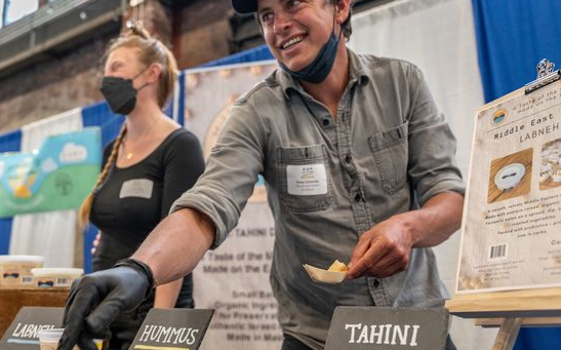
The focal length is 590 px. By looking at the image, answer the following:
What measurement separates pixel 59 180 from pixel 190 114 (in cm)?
177

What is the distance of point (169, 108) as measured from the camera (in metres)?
3.96

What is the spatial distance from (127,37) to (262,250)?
1503 mm

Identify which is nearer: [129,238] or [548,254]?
[548,254]

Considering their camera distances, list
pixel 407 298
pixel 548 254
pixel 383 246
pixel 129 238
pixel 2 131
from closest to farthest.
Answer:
pixel 548 254
pixel 383 246
pixel 407 298
pixel 129 238
pixel 2 131

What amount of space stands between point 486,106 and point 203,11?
5.94 metres

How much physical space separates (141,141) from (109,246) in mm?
389

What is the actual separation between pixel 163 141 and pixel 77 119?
129 inches

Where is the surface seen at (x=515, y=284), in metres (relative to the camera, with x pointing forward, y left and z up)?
(0.80, -0.31, -0.15)

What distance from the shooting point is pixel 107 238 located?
1828 mm

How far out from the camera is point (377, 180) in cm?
151

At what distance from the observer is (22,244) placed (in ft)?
17.1

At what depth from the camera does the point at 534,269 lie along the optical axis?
2.57 feet

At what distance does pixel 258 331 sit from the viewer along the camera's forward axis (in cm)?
323

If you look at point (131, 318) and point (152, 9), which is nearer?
point (131, 318)

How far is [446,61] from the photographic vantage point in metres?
2.96

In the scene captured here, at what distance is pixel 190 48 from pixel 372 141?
5.38m

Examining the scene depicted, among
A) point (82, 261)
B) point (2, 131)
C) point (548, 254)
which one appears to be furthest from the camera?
point (2, 131)

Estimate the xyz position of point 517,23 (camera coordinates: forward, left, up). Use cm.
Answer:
(280, -108, 69)

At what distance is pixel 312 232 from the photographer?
1.51m

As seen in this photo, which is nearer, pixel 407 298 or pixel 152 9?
pixel 407 298

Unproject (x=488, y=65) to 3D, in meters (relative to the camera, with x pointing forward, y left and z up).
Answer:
(2.83, -0.97, 0.51)

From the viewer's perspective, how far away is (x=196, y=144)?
1.89m
